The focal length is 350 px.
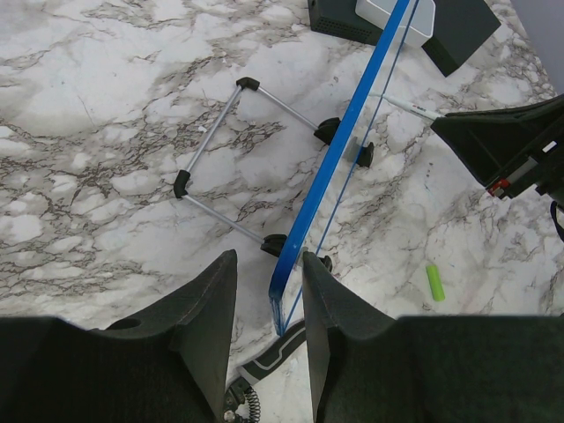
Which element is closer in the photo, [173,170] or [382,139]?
[173,170]

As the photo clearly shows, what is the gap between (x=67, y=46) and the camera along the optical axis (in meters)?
0.31

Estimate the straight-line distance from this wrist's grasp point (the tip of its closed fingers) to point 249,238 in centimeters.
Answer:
18.9

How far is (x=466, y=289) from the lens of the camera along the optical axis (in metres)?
0.43

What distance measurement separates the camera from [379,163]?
0.42 m

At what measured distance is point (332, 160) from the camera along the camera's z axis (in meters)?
0.14

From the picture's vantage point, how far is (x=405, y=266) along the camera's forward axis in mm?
400

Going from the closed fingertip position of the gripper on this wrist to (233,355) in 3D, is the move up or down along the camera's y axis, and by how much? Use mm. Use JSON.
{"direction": "down", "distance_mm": 106}

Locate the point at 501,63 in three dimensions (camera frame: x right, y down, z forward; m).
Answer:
(0.363, -0.255, 0.570)

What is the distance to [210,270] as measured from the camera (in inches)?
4.76

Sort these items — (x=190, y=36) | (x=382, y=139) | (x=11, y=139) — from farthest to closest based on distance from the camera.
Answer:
1. (x=382, y=139)
2. (x=190, y=36)
3. (x=11, y=139)

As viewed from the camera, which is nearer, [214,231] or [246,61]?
[214,231]

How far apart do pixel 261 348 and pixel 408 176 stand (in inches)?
10.73

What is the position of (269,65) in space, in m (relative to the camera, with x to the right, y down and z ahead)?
(-0.018, -0.170, 0.390)

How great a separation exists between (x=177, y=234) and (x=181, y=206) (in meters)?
0.03

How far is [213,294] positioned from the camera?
0.333 feet

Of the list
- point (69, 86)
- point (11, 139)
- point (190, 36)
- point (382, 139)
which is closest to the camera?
point (11, 139)

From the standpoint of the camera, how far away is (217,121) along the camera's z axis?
0.35 meters

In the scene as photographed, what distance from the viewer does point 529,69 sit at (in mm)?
599

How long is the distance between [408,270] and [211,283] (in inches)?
13.44

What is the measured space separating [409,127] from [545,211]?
27.2 cm

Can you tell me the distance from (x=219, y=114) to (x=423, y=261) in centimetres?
28.7

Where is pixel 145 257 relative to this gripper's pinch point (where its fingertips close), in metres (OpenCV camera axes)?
(-0.113, 0.017, 0.148)

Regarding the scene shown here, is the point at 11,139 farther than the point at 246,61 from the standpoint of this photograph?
No

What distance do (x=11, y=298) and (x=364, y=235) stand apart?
325 mm

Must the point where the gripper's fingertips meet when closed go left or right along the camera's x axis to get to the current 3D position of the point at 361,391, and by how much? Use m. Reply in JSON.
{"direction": "right", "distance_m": 0.019}

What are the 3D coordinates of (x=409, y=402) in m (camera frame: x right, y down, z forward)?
(0.013, 0.019, 0.035)
